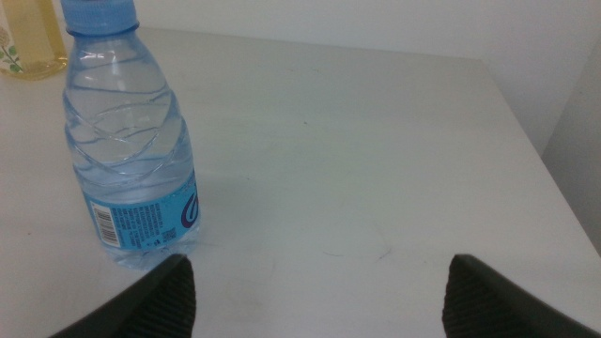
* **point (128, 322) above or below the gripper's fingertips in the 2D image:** below
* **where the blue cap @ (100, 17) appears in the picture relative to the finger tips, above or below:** above
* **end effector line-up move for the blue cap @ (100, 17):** left 9.4 cm; up 6.8 cm
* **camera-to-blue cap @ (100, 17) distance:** 18.6 cm
